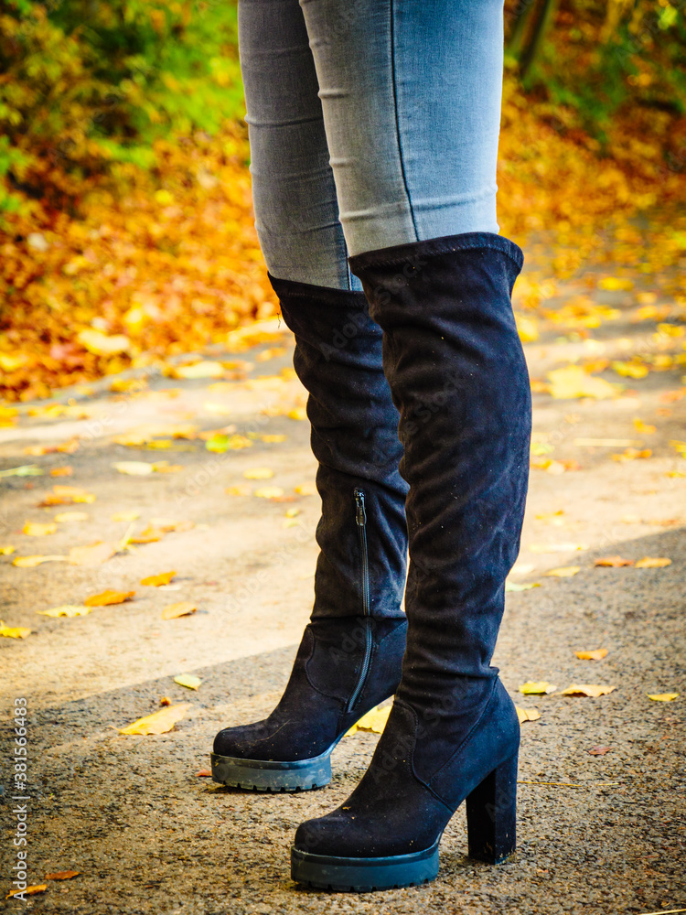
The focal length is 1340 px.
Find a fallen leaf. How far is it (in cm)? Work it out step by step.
Pixel: (157, 721)
Edge pixels: (120, 733), (189, 707)
Span in pixels = √((189 − 120)² + (733 − 707)²) = 74 px
True span ≈ 8.8 cm
Depth = focal length × true span / span in pixels = 1340 × 8.8 / 74 = 159.4 cm
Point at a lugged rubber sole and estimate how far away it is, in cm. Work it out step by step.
Pixel: (364, 871)
Edge pixels: (291, 873), (437, 869)
Span in pixels = √((437 − 291)² + (873 − 869)²) = 146 px
True span ≈ 13.5 cm
Depth = focal length × true span / span in pixels = 1340 × 13.5 / 146 = 123.9 cm
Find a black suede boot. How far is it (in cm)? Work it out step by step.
Pixel: (447, 566)
Edge pixels: (415, 882), (475, 232)
Span in pixels = √((475 − 415)² + (882 − 232)²) = 653 px
True span ≈ 60.5 cm
Depth = focal length × true span / span in pixels = 1340 × 60.5 / 653 = 124.2 cm
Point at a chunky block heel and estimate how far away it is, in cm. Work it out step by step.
Pixel: (493, 814)
Edge pixels: (486, 861), (510, 757)
Span in pixels = √((510 − 486)² + (861 − 757)²) = 107 px
True span ≈ 10.2 cm
Depth = focal length × true span / span in pixels = 1340 × 10.2 / 107 = 127.7 cm
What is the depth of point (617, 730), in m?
1.525
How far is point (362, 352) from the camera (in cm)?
142.5
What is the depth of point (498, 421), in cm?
123.8
